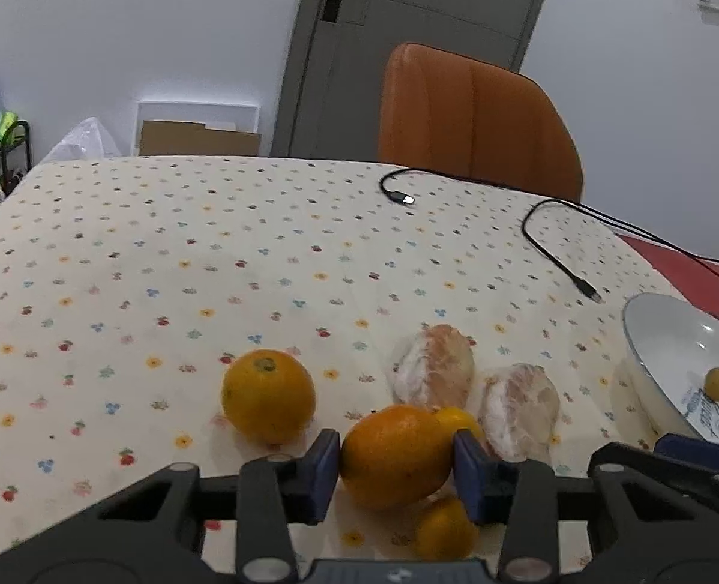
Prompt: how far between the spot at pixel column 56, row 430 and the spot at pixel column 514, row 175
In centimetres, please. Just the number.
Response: 76.1

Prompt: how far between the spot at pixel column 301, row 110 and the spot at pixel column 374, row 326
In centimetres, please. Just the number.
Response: 147.7

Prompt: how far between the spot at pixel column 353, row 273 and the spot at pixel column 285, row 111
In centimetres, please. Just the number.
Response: 142.3

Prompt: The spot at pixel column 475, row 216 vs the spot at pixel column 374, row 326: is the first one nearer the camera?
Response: No

